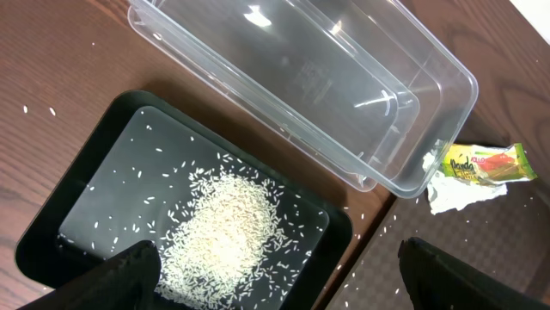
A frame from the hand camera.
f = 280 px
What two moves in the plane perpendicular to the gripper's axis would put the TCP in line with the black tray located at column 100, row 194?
0.173 m to the left, then 0.082 m down

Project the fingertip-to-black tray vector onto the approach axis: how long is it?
0.156 m

